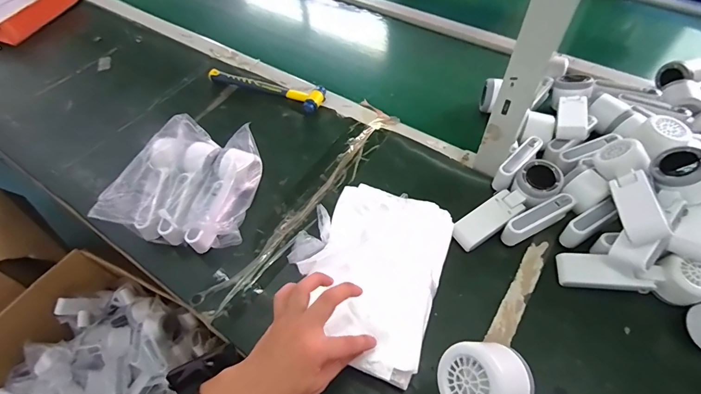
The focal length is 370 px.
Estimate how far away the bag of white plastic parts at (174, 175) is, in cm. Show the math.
Opposite edges: (99, 195), (255, 195)
Actual size across the view ≈ 23.7 cm
Apparent size = 255 - 99 = 156 px
Distance = focal length * actual size / apparent size = 370 * 23.7 / 156 = 56.2 cm
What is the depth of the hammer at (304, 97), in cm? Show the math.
Opposite edges: (210, 78), (325, 98)
Actual size across the view ≈ 22.7 cm
Apparent size = sqrt((325 - 210)^2 + (98 - 78)^2) = 117 px
Distance = focal length * actual size / apparent size = 370 * 22.7 / 117 = 71.8 cm
